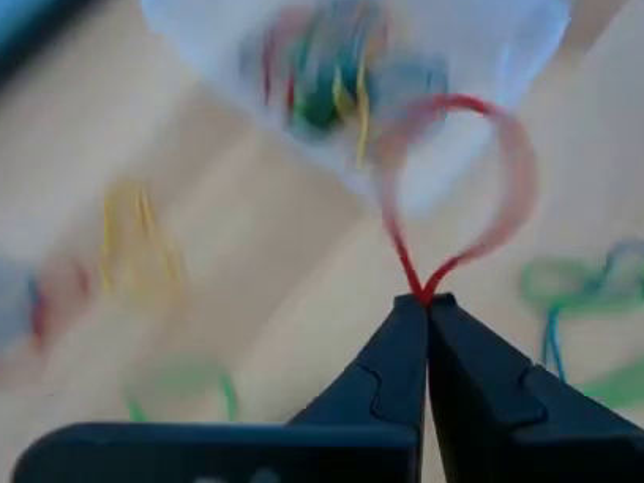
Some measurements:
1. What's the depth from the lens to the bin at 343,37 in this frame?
34.2 centimeters
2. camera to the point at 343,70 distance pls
33.6 centimeters
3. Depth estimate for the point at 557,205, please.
30.6 centimeters
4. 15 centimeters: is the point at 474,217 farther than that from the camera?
yes
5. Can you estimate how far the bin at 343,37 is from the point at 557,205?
18.0 centimeters
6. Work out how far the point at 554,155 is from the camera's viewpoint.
31.4 centimeters
